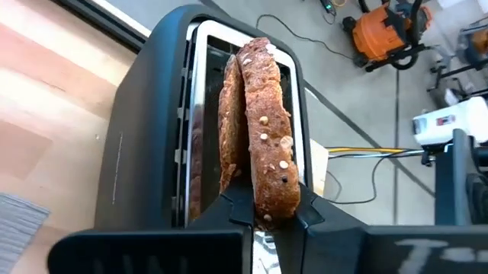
What's the grasp width for the slice at x=273, y=167? Report lengths in metres. 0.014 metres.
Estimate the distance from the camera to the slice at x=273, y=167. Report lengths in metres. 0.074 metres.
